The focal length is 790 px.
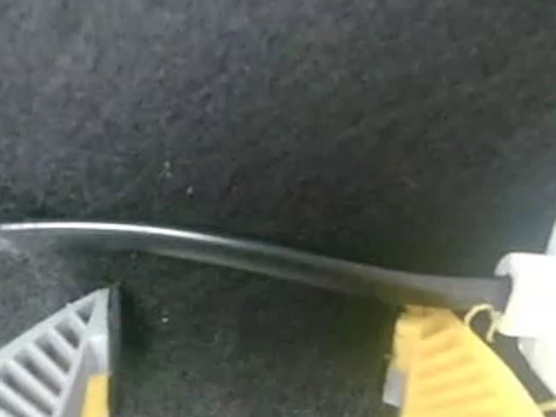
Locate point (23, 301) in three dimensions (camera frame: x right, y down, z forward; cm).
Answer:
(-3.7, 1.4, 11.4)

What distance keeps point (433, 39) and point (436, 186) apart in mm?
22

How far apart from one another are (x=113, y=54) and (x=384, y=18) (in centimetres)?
3.4

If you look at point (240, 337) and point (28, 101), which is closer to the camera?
point (28, 101)

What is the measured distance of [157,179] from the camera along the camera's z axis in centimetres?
10.7

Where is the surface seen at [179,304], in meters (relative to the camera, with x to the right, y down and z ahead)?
(-0.015, 0.014, 0.117)

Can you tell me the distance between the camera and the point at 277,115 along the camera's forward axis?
0.104 metres

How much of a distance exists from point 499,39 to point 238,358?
5.9 centimetres

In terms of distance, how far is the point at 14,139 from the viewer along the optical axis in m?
0.102

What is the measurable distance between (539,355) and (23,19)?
8.4 cm

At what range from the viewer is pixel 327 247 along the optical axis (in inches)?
4.56

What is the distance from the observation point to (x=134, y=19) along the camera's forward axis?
0.098 metres

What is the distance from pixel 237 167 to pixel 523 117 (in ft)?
0.125

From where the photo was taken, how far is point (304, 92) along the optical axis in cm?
10.3

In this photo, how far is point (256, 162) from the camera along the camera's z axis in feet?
0.351

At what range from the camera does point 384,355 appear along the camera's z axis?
126mm

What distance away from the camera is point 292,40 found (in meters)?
0.099

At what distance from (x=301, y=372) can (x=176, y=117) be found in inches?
1.83

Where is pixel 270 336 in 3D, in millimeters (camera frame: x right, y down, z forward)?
(-1, 20, 121)

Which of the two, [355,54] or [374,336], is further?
[374,336]
